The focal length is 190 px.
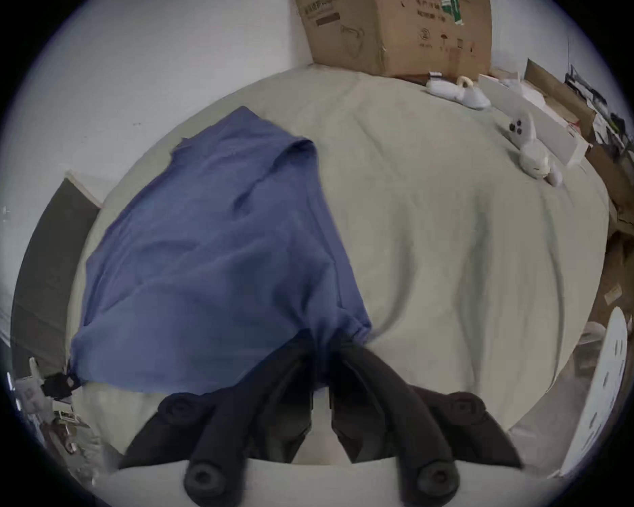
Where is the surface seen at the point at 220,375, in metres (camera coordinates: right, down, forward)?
(-0.066, 0.083, 0.103)

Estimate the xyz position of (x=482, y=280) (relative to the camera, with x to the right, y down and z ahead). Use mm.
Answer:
(113, 19, 99)

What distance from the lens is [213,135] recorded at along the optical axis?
0.261m

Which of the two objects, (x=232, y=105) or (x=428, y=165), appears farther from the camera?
(x=232, y=105)

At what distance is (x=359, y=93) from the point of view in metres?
0.270

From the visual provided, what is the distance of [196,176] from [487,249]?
1.106 feet

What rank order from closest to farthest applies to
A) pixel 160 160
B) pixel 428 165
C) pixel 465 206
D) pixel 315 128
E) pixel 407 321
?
pixel 407 321
pixel 465 206
pixel 428 165
pixel 315 128
pixel 160 160

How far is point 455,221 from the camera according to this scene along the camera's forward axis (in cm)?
12.4

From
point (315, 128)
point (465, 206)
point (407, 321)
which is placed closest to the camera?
point (407, 321)

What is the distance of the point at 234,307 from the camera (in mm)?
124

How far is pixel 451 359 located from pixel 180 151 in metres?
0.458

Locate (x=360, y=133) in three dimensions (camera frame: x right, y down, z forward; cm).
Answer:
(5.2, -14.4, 19.8)

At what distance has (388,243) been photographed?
129mm

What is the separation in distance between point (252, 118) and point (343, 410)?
15.06 inches

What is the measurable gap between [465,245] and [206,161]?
32.3 centimetres

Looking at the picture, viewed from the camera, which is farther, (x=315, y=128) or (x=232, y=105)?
(x=232, y=105)

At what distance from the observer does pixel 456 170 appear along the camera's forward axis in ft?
0.479

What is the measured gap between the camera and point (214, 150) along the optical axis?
240 millimetres

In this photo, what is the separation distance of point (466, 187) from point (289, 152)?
180 millimetres

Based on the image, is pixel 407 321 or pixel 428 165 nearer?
pixel 407 321

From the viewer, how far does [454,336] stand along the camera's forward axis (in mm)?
90

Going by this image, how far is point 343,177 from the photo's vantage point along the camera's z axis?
6.56 inches

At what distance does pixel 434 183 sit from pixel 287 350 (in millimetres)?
171
